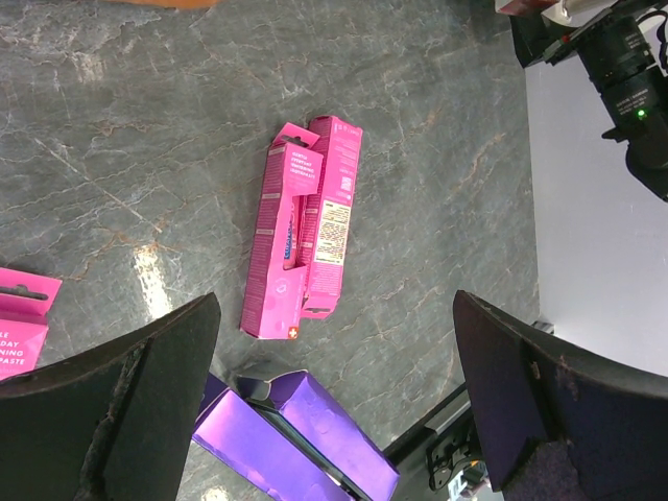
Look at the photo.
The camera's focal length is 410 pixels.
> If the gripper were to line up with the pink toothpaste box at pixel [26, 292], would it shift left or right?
left
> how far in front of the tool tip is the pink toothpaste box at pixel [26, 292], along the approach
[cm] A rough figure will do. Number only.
5
